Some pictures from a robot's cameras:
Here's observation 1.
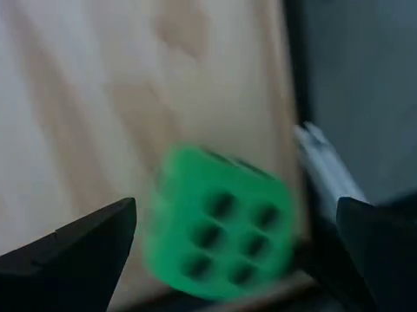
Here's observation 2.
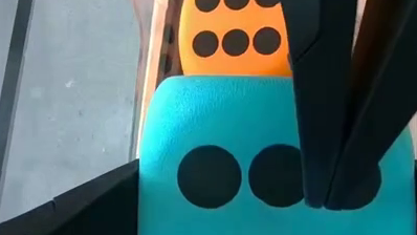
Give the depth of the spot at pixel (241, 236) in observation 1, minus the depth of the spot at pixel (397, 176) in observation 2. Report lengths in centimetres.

7.3

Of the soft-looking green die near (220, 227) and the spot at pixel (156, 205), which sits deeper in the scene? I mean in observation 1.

spot at pixel (156, 205)

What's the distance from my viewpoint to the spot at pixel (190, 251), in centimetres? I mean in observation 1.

15.4

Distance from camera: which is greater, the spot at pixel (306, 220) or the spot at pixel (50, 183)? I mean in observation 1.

spot at pixel (306, 220)

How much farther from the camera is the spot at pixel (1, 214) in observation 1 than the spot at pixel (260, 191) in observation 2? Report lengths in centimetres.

10.9

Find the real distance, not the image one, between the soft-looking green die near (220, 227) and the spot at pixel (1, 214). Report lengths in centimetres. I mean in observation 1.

16.0

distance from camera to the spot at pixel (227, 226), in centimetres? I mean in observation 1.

15.6

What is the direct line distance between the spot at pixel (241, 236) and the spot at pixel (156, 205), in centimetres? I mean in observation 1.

9.0

